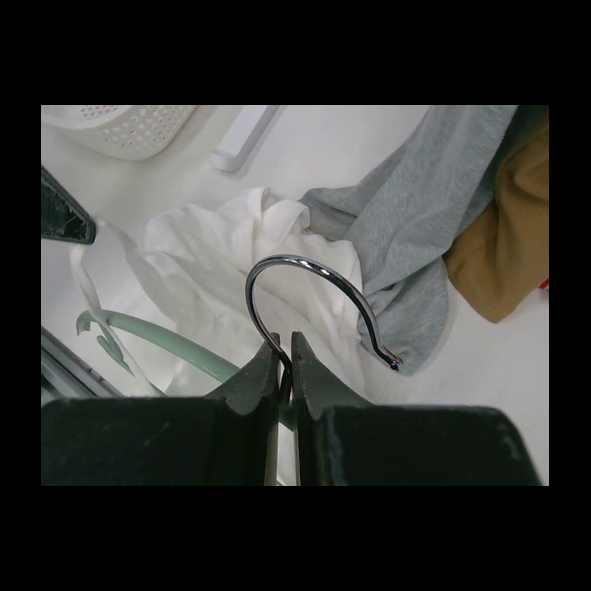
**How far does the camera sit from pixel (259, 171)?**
It's roughly 379 mm from the lens.

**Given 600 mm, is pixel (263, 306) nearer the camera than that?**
yes

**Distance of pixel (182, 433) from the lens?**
Pixel (182, 433) sits about 32 mm away.

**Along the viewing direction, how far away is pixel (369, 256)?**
Pixel (369, 256) sits about 289 mm away.

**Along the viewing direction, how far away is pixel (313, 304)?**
292 mm.

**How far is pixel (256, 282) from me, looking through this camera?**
Looks like 323 mm.

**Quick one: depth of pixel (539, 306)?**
It's roughly 281 mm from the lens.

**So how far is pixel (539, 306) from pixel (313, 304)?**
Approximately 207 mm.

